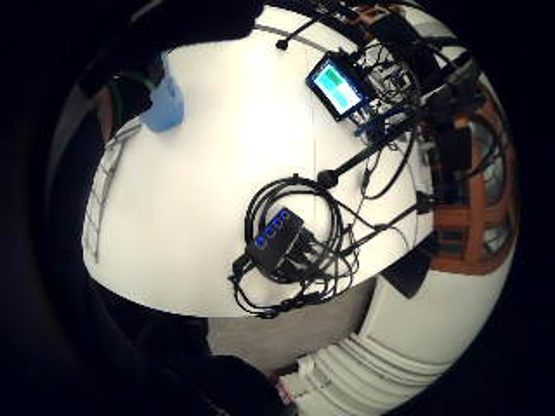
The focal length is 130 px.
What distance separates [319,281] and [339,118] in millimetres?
322

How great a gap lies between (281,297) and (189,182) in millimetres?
224

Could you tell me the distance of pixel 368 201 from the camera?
0.255m

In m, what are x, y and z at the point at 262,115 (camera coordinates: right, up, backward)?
(-0.031, 0.140, -0.190)

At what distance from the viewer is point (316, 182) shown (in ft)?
0.645

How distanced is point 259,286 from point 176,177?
0.656 feet

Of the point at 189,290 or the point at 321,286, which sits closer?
the point at 189,290

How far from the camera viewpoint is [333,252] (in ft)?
0.559

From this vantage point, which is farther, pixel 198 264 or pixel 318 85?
pixel 318 85

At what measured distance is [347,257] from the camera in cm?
23.3

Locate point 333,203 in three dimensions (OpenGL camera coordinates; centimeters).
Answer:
(8.6, -0.5, -20.6)

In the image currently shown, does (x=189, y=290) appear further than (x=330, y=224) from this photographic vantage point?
No

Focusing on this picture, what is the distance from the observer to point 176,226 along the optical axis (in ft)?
0.469

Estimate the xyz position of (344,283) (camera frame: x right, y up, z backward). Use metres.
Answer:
(0.134, -0.178, -0.233)

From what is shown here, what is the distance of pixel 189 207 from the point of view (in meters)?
0.148

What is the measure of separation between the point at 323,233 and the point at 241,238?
0.432ft

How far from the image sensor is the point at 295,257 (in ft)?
0.558

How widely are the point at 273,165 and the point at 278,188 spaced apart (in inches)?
1.52

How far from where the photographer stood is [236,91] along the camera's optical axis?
0.585 ft

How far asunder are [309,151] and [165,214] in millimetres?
237

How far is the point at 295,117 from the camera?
210mm
